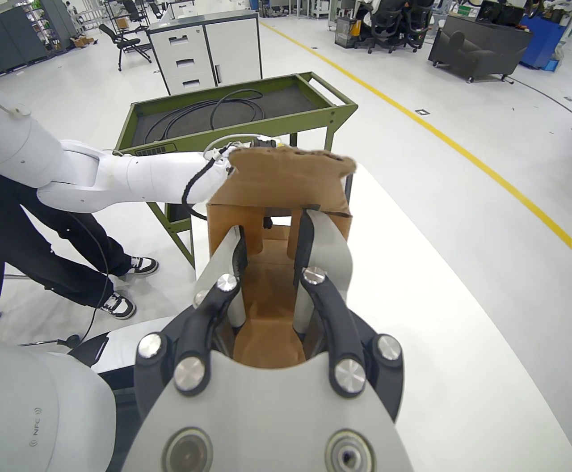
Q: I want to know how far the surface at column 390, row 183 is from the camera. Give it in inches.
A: about 61 in
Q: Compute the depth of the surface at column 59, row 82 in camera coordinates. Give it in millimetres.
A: about 3307 mm
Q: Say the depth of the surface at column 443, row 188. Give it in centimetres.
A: about 147 cm
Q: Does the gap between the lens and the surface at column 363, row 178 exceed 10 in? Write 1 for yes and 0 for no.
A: 1
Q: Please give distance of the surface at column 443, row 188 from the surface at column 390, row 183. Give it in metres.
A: about 0.38 m
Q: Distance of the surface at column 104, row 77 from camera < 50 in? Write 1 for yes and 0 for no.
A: 0
